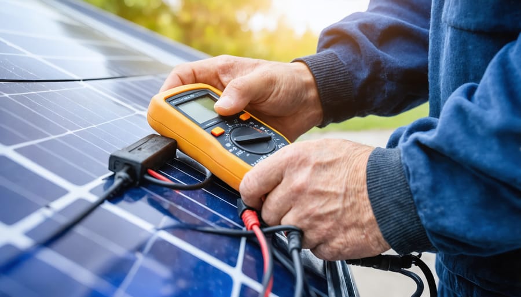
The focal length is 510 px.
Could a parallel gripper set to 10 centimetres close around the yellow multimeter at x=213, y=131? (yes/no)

yes

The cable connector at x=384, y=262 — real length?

6.9 centimetres

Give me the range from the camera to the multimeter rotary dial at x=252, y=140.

56.5 centimetres

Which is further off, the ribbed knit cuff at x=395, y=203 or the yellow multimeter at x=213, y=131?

the yellow multimeter

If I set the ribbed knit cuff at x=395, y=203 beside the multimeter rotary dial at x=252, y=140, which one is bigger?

the ribbed knit cuff

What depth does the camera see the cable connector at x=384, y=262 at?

53.1 centimetres

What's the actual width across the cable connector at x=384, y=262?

1.6 centimetres

